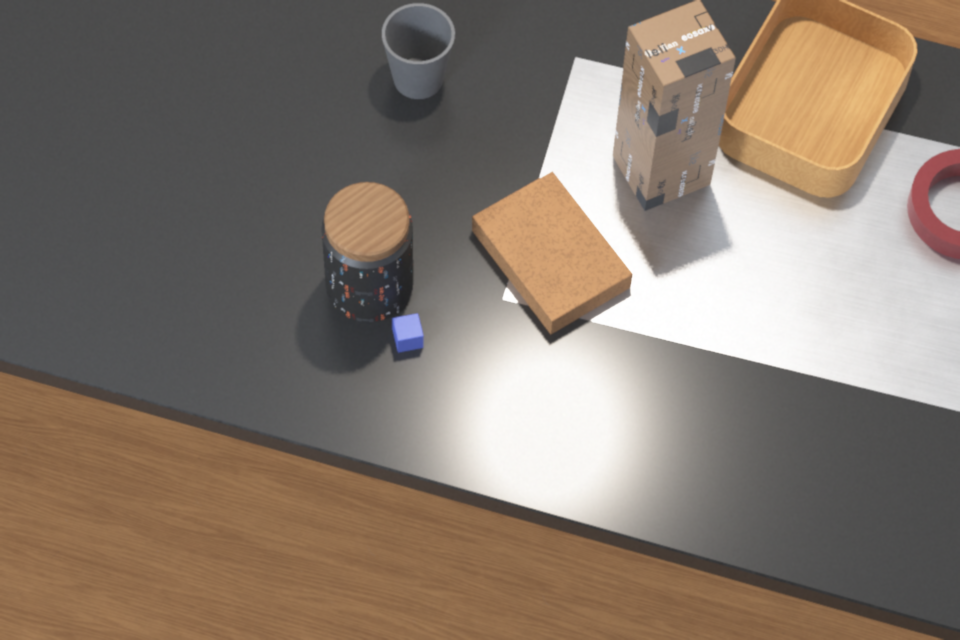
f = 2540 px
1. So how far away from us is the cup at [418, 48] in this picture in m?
2.45 metres
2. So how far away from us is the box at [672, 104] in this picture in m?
2.23 metres
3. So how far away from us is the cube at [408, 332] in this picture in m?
2.30 metres
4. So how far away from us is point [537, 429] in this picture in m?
2.28 metres
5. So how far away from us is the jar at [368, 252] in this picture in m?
2.22 metres
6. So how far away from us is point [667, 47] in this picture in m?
2.22 metres
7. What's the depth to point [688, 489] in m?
2.26 metres
